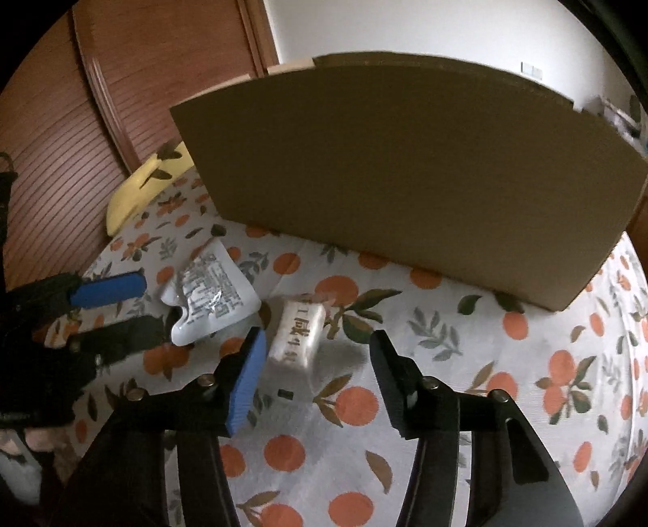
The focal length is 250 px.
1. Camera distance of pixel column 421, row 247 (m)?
0.139 meters.
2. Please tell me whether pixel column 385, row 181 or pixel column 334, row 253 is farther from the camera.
Pixel column 334, row 253 is the more distant one.
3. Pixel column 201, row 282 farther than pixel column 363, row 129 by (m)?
Something like 0.054 meters.
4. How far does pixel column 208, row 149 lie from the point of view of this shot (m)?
Around 0.156 meters.
